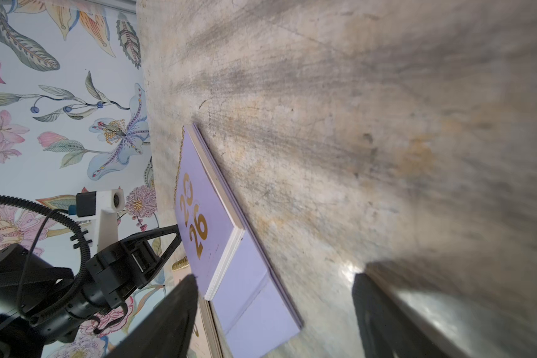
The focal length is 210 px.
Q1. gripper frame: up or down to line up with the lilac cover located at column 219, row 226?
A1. down

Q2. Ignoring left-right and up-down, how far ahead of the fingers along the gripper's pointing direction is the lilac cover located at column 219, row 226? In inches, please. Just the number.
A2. 3.3

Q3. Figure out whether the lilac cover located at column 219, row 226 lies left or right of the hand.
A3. left

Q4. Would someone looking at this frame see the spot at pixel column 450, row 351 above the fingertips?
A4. no

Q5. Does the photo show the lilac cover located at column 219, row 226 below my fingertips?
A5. no

